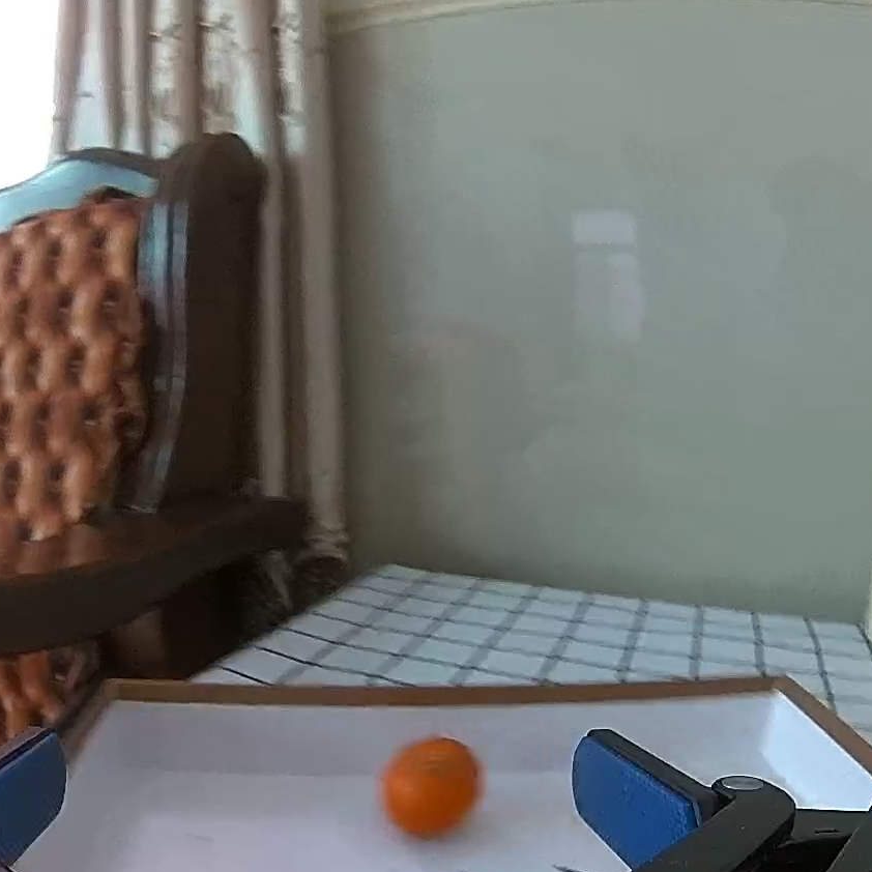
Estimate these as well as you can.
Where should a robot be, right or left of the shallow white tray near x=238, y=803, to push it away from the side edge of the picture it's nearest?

left

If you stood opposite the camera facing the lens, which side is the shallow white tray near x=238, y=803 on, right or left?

right

